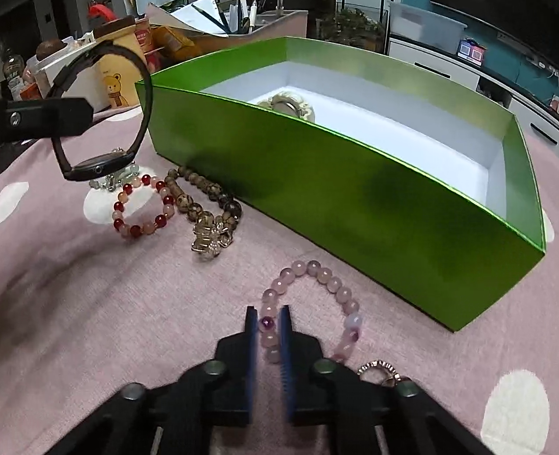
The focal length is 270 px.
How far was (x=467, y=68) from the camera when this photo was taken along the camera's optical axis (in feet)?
3.643

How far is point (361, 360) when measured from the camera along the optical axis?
0.371 ft

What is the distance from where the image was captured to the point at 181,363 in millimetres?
111

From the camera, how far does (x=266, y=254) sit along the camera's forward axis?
0.154 meters

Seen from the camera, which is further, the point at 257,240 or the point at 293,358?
the point at 257,240

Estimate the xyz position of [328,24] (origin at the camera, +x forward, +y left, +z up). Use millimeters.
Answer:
(1490, -358, 1433)

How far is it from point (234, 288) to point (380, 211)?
83 millimetres

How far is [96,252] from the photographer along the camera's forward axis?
15.4cm

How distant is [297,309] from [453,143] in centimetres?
24.2

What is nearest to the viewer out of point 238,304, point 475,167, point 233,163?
point 238,304

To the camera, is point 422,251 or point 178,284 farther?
point 178,284

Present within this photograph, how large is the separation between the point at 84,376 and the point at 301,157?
0.160 metres

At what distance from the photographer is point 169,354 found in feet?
0.374

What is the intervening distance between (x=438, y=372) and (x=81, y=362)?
190 mm

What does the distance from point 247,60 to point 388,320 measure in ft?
0.921

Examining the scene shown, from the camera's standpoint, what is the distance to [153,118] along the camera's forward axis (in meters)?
0.191

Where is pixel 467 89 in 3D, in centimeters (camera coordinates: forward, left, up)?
(18.7, -18.1, 13.6)

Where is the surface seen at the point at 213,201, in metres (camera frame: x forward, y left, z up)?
(0.184, 0.046, 0.019)

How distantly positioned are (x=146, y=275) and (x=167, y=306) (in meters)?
0.026

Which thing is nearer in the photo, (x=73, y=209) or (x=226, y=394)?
(x=226, y=394)

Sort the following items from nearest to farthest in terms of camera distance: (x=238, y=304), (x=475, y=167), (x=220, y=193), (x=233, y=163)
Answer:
(x=238, y=304) < (x=233, y=163) < (x=220, y=193) < (x=475, y=167)

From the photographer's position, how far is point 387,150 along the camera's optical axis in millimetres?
227

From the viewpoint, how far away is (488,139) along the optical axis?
20.1 centimetres
